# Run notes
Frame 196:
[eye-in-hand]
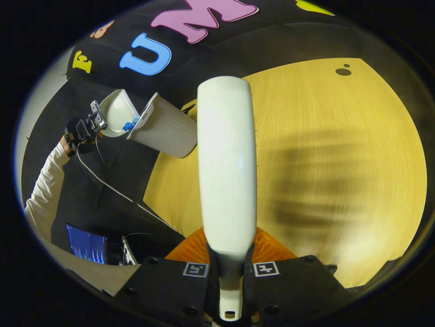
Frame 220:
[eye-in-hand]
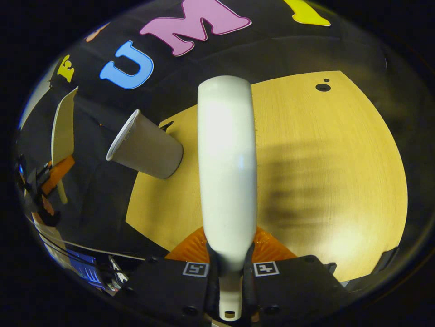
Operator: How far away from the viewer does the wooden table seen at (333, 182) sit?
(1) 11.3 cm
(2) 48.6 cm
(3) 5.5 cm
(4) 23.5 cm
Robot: (4)
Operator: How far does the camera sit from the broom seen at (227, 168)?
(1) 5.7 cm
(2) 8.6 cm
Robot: (2)
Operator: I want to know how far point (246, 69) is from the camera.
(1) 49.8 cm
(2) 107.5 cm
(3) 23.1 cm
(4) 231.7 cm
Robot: (1)
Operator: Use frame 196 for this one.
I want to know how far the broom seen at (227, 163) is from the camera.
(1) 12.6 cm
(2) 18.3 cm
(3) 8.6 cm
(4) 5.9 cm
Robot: (3)
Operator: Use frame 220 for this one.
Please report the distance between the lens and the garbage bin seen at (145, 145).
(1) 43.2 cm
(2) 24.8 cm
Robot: (1)
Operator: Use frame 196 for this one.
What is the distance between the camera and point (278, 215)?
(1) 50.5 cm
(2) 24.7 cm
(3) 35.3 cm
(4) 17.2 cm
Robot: (2)
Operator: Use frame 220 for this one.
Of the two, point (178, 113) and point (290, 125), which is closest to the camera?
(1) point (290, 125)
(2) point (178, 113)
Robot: (1)
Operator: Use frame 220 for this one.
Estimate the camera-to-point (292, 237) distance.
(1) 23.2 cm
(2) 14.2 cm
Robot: (1)
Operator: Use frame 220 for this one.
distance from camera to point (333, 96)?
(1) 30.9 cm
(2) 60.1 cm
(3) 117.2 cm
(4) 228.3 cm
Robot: (1)
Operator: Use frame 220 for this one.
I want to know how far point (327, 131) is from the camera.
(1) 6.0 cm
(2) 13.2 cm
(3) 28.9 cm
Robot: (3)
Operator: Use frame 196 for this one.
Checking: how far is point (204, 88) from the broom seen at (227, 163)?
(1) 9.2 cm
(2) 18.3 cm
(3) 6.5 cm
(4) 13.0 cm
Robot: (3)
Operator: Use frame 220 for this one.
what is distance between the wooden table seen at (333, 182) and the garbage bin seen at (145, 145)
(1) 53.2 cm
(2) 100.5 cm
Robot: (1)
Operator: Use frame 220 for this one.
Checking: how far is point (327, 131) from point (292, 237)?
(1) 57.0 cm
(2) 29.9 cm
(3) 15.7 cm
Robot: (2)
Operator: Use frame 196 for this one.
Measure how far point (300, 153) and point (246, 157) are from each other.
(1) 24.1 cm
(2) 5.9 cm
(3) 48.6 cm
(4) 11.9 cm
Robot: (1)
